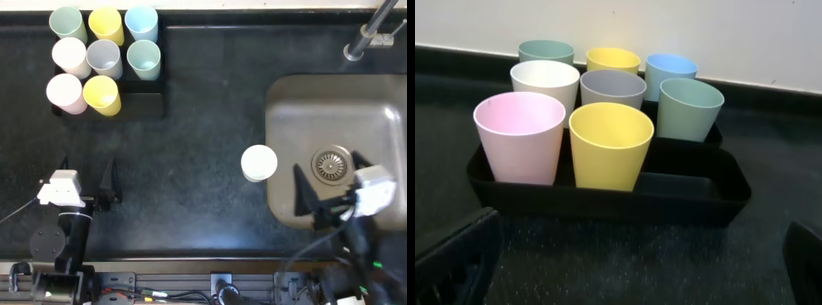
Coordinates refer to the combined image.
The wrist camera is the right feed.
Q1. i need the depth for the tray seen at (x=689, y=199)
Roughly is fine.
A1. Close to 267 mm.

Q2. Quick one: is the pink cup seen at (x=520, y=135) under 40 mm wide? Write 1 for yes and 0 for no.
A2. 0

